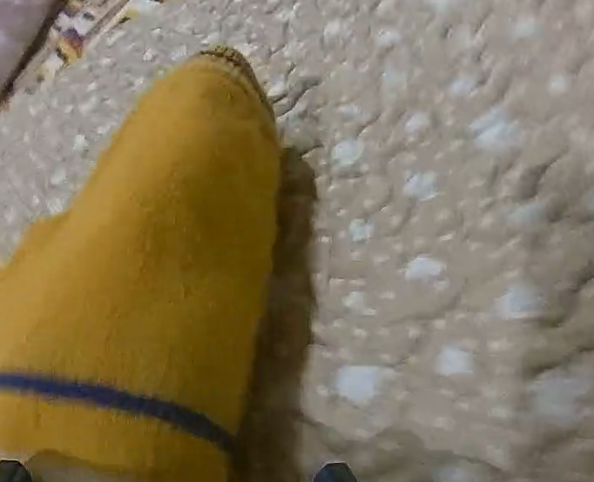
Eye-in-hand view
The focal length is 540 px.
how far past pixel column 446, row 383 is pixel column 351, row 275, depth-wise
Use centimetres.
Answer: 3.8 cm.
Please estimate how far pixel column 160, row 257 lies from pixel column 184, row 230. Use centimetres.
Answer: 1.2 cm.
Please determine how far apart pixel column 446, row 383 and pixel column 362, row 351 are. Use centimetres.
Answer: 3.0 cm.
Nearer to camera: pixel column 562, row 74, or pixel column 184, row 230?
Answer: Pixel column 184, row 230.
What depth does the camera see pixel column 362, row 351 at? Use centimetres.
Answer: 16.7 cm.
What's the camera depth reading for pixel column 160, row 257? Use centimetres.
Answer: 15.0 cm.
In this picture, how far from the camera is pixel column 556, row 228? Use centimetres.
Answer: 15.4 cm.
